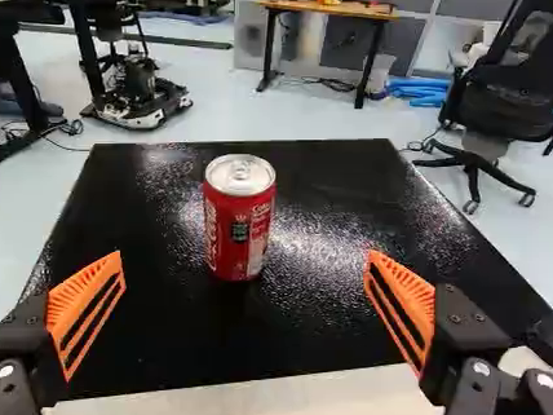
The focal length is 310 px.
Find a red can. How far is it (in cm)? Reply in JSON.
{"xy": [238, 186], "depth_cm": 23.4}
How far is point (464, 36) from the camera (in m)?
2.609
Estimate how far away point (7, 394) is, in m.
0.097
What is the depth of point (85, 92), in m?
2.618
